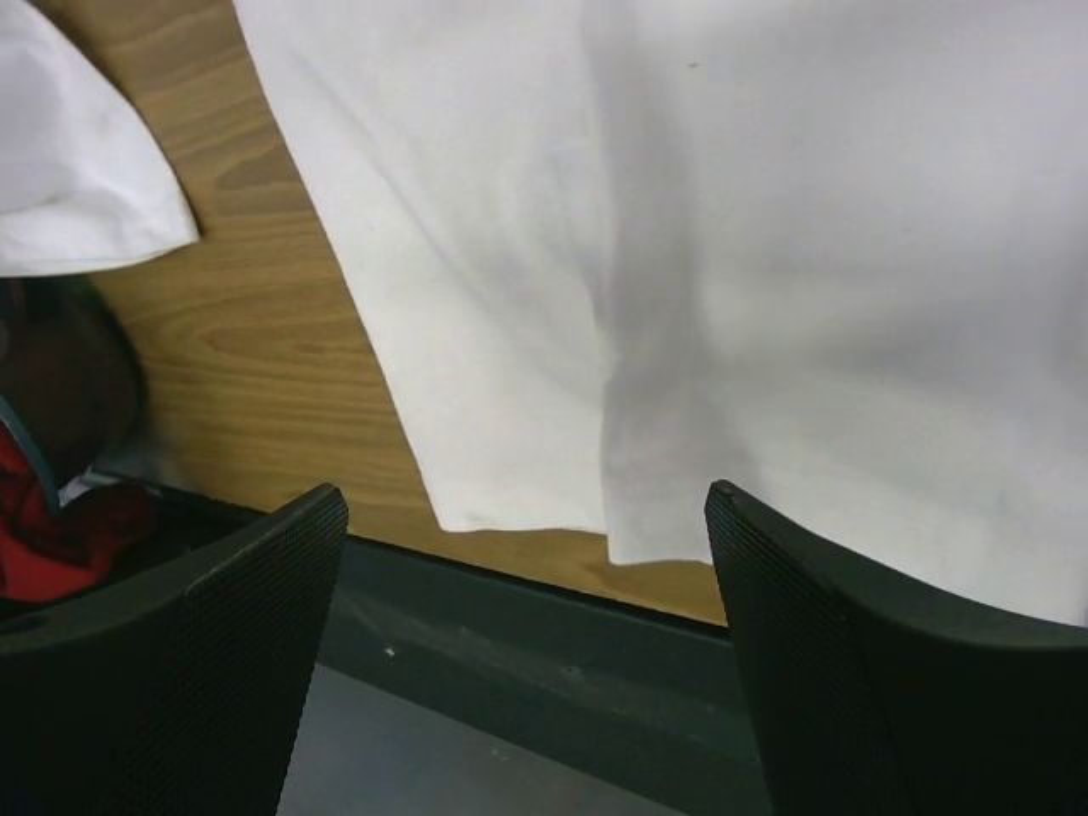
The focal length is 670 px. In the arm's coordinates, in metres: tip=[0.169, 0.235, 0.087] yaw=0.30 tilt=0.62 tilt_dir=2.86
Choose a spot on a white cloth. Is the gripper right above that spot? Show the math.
White cloth: pixel (92, 199)
Where the gripper would land: (652, 365)
Gap right in the image ≈ -0.261 m
Gap up in the image ≈ 0.024 m
Image right, in the arm's axes = (cos(yaw), sin(yaw)) = (cos(0.30), sin(0.30)) = (0.955, 0.296)
Image up, in the arm's axes = (-sin(yaw), cos(yaw)) = (-0.296, 0.955)
Move = gap right × image right + gap up × image up = -0.261 × (0.955, 0.296) + 0.024 × (-0.296, 0.955) = (-0.256, -0.054) m
New position = tip + move = (0.169, 0.235) + (-0.256, -0.054) = (-0.087, 0.181) m
Distance to move = √((-0.256)² + (-0.054)²) = 0.262 m
Lined up (within 0.02 m)? 0.262 ≥ 0.02, so no
